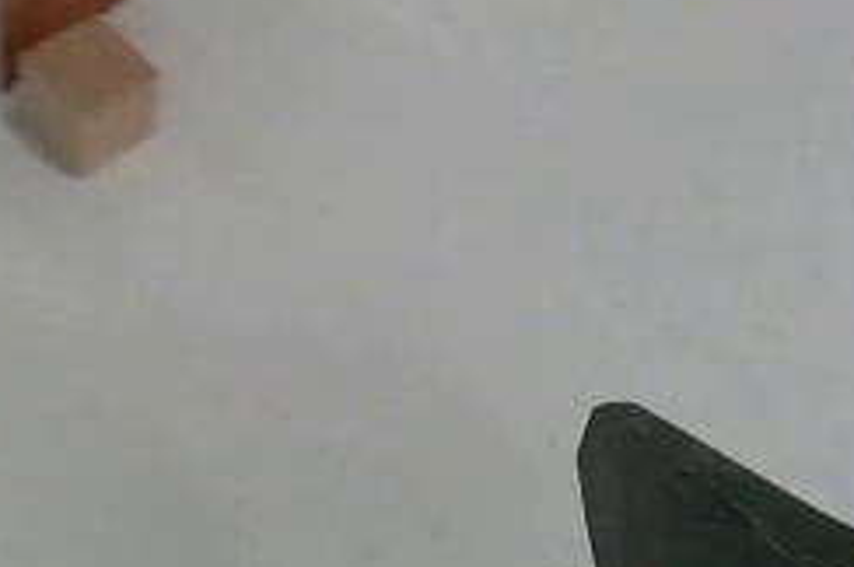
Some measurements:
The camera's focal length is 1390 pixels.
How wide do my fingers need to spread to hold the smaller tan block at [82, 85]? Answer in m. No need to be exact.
The smaller tan block at [82, 85]: about 0.04 m.
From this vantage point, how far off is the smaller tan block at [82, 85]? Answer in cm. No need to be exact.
The smaller tan block at [82, 85] sits about 40 cm away.
